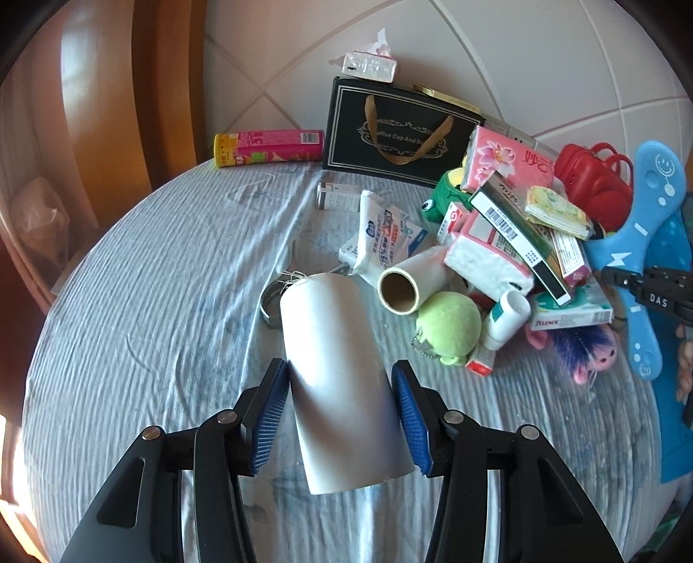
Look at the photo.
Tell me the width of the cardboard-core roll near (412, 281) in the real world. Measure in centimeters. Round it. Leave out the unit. 4
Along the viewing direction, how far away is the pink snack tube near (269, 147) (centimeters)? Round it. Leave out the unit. 42
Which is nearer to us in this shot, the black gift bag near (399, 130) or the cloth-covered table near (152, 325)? cloth-covered table
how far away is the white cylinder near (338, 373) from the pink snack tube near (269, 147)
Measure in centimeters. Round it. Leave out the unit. 46
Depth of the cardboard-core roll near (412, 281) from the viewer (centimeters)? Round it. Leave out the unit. 23
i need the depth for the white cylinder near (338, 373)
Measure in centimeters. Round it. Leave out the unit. 10
